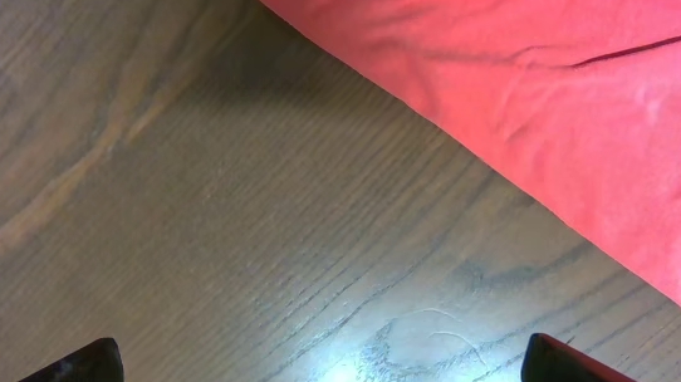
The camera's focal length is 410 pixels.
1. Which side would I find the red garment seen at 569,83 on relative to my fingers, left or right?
Right
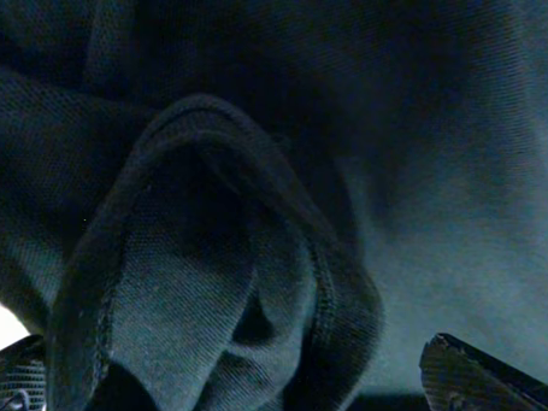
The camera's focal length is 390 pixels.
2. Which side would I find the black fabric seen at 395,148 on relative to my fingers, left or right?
Right
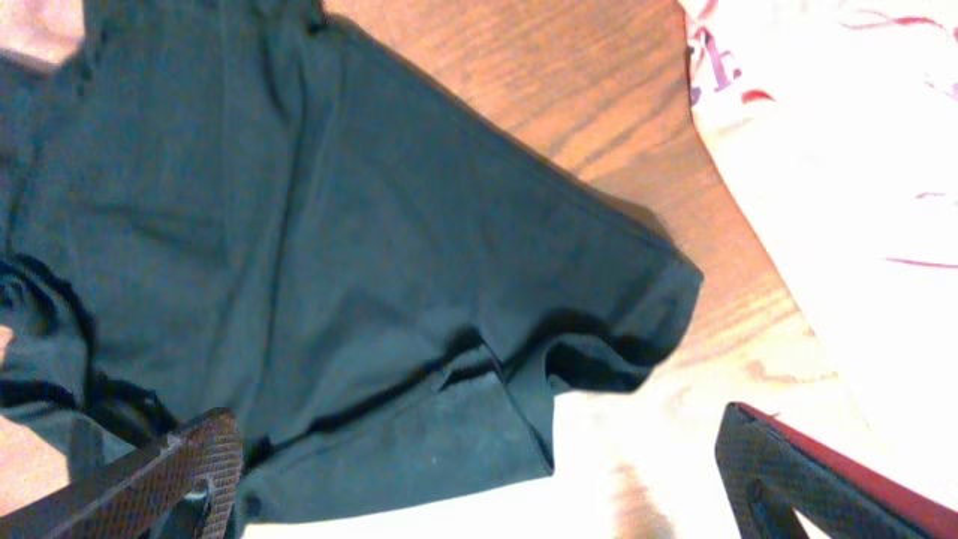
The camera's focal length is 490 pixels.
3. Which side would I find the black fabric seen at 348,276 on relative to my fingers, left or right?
Left
